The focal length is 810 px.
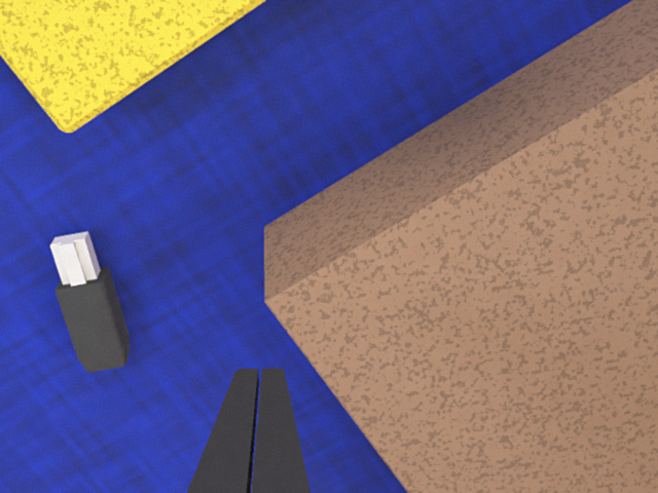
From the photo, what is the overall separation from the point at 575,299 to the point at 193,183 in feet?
0.411

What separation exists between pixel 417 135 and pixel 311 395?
10.8cm

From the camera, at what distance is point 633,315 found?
0.234 metres

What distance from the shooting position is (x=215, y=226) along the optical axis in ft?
0.899

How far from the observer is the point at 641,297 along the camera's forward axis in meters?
0.232

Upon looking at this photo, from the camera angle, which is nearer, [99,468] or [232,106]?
[232,106]

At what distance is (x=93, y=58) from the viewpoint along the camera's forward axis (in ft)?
0.706

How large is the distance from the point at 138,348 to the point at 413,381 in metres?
0.108

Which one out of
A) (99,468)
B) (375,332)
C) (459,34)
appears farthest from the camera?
(99,468)

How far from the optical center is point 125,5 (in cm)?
21.0

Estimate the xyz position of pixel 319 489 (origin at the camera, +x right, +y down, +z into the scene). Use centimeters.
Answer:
(-0.4, 9.7, 32.3)

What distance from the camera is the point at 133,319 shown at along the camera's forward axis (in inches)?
11.26

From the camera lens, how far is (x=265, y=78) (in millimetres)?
255

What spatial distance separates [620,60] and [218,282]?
147 millimetres

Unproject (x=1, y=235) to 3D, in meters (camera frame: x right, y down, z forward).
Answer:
(-0.111, -0.004, 0.269)

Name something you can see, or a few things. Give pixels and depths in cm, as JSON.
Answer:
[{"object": "plug", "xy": [89, 304], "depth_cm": 26.7}, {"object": "box", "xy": [537, 273], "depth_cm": 22.6}]

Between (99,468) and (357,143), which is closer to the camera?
(357,143)

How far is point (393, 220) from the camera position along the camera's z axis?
0.221 meters
